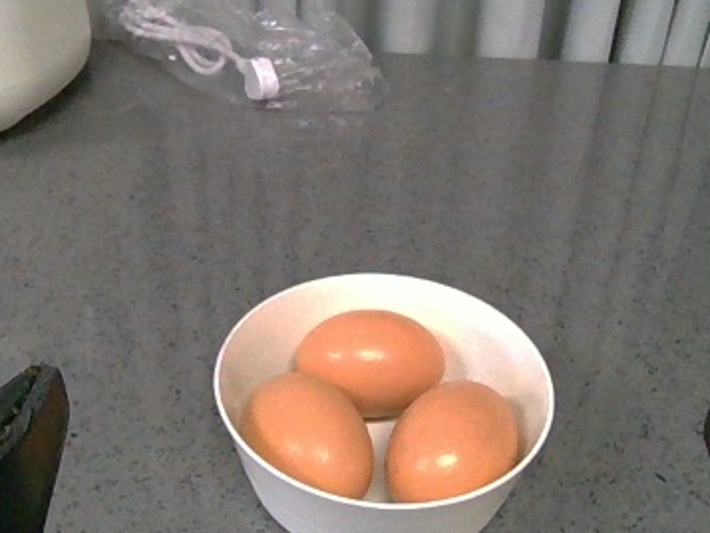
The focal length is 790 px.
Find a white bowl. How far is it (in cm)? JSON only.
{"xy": [372, 528], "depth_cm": 24.4}
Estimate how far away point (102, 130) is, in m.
0.55
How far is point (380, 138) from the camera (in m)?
0.56
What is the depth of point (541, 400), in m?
0.27
